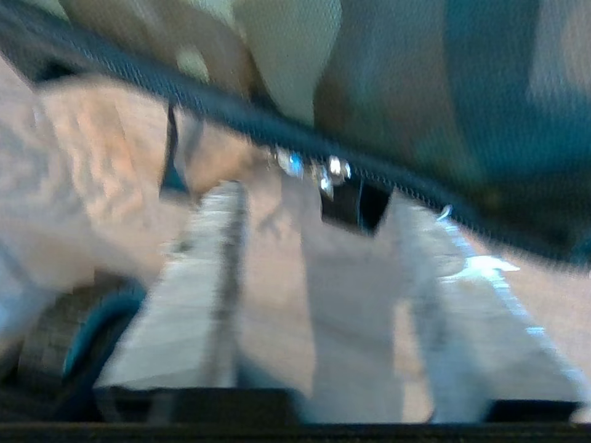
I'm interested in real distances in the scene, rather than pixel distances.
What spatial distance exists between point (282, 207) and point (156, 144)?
11.9cm

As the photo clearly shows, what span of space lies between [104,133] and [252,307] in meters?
0.214

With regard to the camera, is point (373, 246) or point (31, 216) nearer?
point (373, 246)

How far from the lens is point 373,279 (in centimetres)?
34.0

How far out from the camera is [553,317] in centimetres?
30.8

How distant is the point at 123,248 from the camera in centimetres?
41.7

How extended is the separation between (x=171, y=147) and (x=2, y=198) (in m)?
0.248

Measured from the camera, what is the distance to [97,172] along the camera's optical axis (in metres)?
0.368

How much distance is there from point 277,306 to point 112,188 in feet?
0.639

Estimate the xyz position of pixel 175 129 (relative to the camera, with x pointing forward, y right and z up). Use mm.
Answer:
(317, -97, 73)

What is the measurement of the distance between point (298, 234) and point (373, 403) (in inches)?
8.85

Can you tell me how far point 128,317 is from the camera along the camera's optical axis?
407mm

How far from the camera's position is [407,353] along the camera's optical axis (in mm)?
375

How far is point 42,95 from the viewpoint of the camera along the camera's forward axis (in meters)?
0.339

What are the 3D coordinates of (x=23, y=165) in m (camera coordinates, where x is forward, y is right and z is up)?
(0.392, -0.274, 0.057)

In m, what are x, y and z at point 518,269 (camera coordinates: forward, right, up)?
(0.294, 0.164, -0.035)

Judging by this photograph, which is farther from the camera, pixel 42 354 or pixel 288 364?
pixel 288 364

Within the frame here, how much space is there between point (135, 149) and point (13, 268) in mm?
306

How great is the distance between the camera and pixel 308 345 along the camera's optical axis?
412 mm

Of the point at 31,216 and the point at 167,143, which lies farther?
the point at 31,216

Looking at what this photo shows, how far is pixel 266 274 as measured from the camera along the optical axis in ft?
1.229
